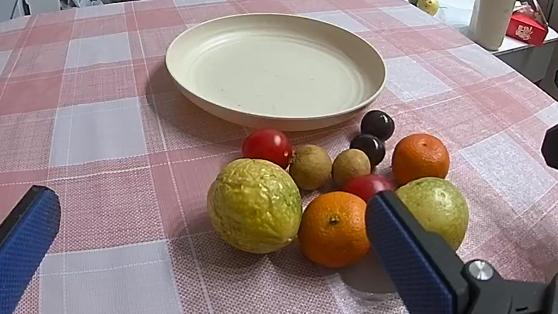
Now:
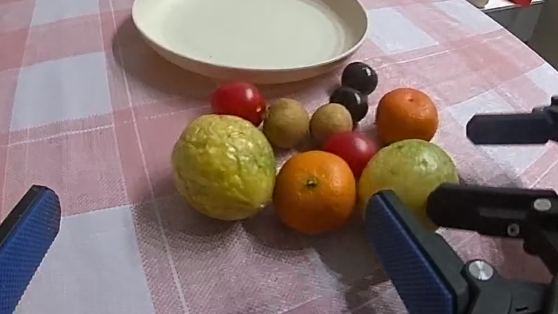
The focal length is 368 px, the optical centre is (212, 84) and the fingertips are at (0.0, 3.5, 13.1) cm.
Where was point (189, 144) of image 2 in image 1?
[225, 184]
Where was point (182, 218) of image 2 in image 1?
[216, 252]
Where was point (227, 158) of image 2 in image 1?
[260, 197]
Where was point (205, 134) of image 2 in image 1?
[240, 176]
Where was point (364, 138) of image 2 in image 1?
[382, 180]
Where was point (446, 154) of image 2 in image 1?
[458, 191]
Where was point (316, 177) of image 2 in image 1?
[338, 215]
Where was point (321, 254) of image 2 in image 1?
[341, 284]
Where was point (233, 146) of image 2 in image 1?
[265, 187]
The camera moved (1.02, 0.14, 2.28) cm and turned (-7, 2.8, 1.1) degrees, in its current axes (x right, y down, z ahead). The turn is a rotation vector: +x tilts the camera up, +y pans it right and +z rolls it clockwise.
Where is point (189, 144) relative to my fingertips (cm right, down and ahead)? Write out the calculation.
Match in image 1: (225, 184)
Lens distortion: too large to triangulate
Depth by eye ≈ 18.3 cm
Right of the camera = (x - centre x) · depth / focal length = (189 - 212) · 18.3 / 368 = -1.1 cm
Down from the camera = (y - centre y) · depth / focal length = (144 - 84) · 18.3 / 368 = 3.0 cm
From the fingertips = (right, down, depth) - fingertips = (-1.1, 3.0, 18.3) - (0.0, 3.5, 13.1) = (-1.1, -0.5, 5.2) cm
If I closed now, would that point be between the fingertips? no
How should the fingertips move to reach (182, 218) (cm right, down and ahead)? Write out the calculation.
Match in image 1: (216, 252)
Lens distortion: too large to triangulate
Depth by eye ≈ 20.2 cm
Right of the camera ≈ -1.7 cm
Down from the camera ≈ 7.7 cm
From the fingertips = (right, down, depth) - fingertips = (-1.7, 7.7, 20.2) - (0.0, 3.5, 13.1) = (-1.7, 4.2, 7.1) cm
If I closed now, would that point be between the fingertips? no
